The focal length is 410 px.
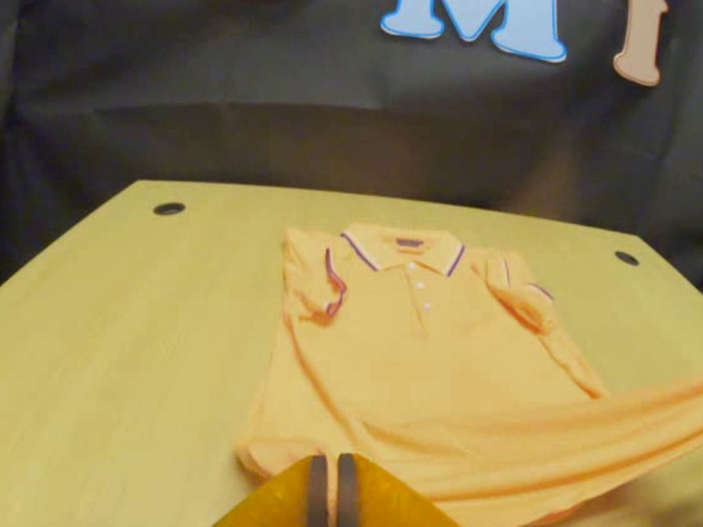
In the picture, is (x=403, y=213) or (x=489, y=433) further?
(x=403, y=213)

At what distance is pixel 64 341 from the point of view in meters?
0.341

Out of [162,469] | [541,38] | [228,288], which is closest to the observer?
[162,469]

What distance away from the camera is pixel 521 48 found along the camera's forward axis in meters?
0.620

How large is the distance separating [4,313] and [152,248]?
245mm

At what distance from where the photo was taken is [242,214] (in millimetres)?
664

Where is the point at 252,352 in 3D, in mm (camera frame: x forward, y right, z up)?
(373, -96, -98)

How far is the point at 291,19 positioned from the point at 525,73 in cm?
45.7

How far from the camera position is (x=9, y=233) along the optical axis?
0.818 meters

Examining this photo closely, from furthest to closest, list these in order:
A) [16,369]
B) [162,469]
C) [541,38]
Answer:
[541,38] > [16,369] > [162,469]

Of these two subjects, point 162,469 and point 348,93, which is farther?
point 348,93

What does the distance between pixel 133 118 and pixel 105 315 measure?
568mm

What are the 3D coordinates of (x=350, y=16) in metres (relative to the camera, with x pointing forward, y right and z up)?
(0.620, 0.005, 0.524)

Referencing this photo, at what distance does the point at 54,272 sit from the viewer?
0.448 m

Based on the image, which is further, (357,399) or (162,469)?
(357,399)

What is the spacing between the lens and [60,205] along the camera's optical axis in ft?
2.708

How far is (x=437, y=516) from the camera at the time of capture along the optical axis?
9.5 cm

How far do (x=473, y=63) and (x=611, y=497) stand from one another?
0.775m

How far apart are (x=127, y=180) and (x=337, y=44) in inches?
22.13

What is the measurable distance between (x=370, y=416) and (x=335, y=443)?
4.1 centimetres

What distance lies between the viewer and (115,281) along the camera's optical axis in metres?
0.450

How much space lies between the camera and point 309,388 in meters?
0.339

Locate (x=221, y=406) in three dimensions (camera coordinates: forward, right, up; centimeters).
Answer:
(30.8, -10.9, -13.8)
